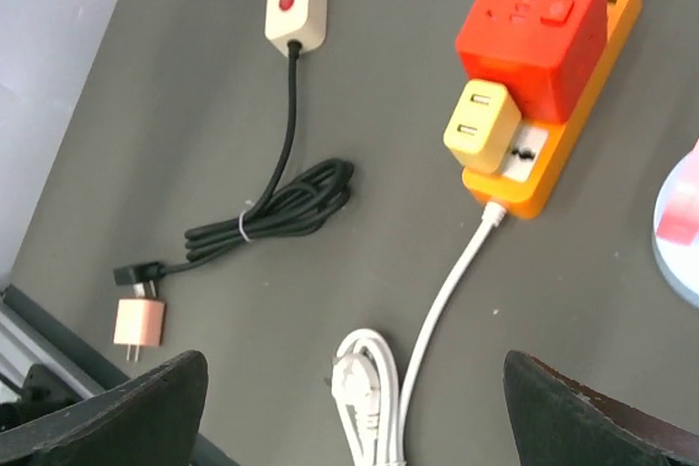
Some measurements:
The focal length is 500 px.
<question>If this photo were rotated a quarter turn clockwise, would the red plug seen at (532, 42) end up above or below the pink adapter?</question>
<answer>below</answer>
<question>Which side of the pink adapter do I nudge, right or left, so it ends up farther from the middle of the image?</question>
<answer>right</answer>
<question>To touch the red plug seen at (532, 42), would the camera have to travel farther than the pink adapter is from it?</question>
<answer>no</answer>
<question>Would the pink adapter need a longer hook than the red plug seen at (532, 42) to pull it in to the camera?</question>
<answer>yes</answer>
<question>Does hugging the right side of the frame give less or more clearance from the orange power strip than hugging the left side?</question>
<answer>less</answer>
